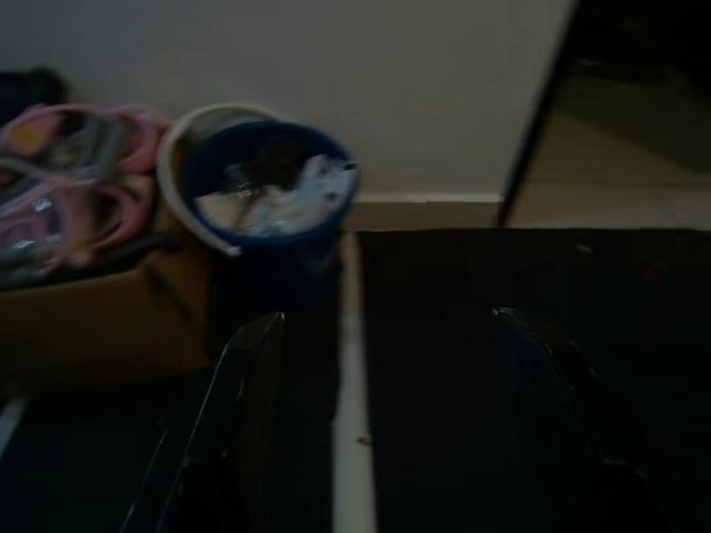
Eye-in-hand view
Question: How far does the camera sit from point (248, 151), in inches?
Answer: The camera is 33.1 inches from point (248, 151).

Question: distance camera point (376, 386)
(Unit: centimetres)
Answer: It's 83.2 centimetres away.

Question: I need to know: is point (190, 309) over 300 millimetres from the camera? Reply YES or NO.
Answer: YES.

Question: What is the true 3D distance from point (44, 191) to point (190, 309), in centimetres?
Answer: About 27.0 centimetres, straight-line.

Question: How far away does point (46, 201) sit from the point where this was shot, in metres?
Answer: Somewhere near 0.644 metres.

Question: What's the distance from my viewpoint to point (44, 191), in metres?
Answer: Around 0.648 metres.

